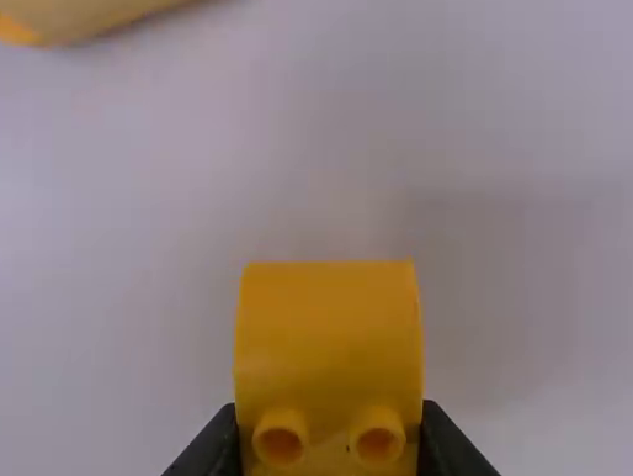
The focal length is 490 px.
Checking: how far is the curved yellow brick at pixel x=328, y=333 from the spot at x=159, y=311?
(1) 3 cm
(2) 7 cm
2
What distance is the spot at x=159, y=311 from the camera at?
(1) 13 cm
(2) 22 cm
1
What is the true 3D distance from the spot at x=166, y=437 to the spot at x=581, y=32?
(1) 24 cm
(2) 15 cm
2
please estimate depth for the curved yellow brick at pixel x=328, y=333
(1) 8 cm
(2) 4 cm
1
